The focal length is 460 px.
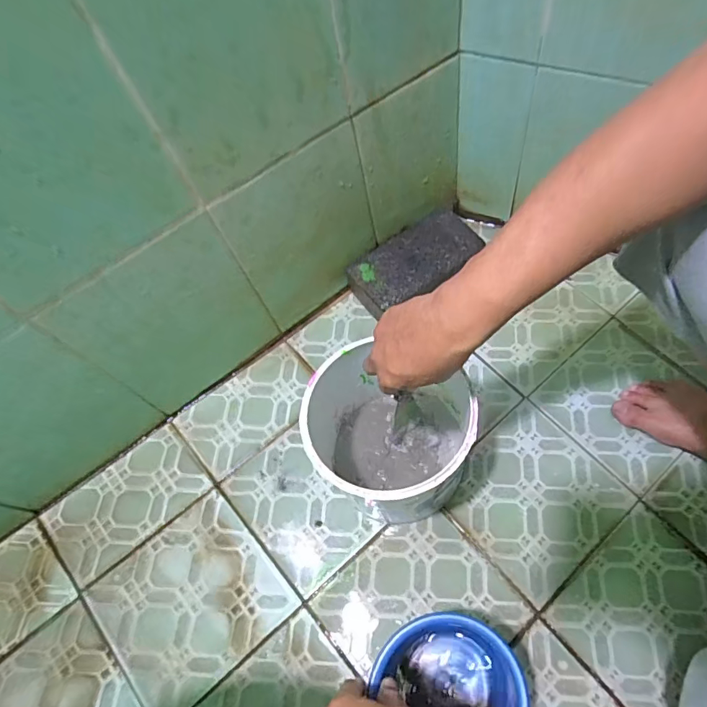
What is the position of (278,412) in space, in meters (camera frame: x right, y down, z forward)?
(-0.103, 0.091, 0.702)

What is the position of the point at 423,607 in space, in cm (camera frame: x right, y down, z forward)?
(8.9, 31.3, 53.8)

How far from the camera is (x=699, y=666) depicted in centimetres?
34.2

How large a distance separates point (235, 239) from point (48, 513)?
0.456 metres

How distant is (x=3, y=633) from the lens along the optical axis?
618 mm

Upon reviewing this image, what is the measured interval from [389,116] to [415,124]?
5.4 centimetres

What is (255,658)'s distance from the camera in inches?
21.46

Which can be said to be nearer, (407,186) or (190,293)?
(190,293)

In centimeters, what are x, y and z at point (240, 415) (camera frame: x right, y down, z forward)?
(-15.7, 9.4, 70.8)

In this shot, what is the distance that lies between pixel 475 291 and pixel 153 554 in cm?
54.7

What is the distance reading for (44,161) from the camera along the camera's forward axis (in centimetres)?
43.7

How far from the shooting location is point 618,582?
510 mm

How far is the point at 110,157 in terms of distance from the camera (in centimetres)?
46.3

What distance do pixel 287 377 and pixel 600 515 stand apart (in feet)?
1.606

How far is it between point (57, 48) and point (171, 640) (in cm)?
59.9

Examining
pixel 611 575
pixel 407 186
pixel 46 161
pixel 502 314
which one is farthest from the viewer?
pixel 407 186

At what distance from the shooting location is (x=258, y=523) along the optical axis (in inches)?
24.70

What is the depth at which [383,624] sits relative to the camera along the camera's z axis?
21.25 inches

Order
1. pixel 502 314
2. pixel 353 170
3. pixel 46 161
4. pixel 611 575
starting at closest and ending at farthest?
pixel 502 314 → pixel 46 161 → pixel 611 575 → pixel 353 170

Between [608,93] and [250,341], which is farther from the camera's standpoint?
[250,341]

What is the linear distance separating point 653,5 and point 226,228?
0.523 meters

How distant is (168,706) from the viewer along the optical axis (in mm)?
539

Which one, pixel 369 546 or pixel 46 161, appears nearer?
pixel 46 161
